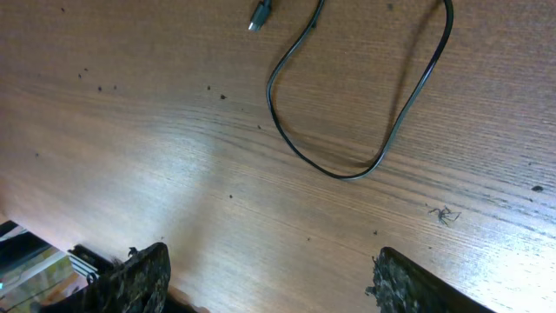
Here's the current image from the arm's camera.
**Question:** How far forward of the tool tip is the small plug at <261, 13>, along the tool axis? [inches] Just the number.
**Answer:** 6.6

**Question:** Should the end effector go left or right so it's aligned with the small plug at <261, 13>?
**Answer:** left

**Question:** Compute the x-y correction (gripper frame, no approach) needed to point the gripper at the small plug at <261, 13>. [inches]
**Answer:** left by 0.4, then up by 3.2

